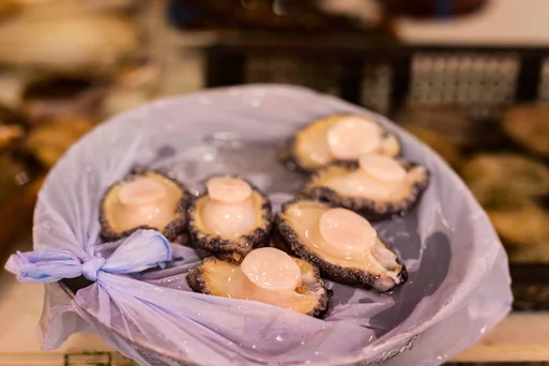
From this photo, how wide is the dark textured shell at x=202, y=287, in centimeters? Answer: 5.4 centimeters.
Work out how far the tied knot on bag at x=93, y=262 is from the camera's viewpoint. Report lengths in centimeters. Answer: 48.1 centimeters.
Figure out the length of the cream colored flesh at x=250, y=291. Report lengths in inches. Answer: 2.4 inches.
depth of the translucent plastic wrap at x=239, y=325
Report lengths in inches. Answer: 18.3 inches.
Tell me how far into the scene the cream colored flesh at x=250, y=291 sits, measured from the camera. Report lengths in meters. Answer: 0.485 meters.
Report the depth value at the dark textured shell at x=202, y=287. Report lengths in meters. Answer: 0.491 meters.
